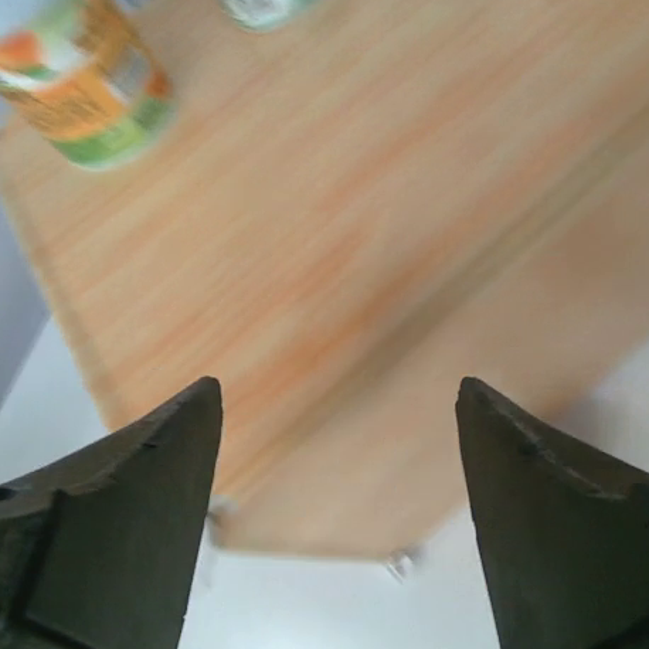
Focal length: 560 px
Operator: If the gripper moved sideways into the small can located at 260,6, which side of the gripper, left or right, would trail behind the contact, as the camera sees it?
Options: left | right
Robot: right
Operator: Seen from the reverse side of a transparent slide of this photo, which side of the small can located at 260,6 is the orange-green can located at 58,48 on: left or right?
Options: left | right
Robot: right
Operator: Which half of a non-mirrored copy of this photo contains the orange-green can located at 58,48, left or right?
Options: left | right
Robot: left
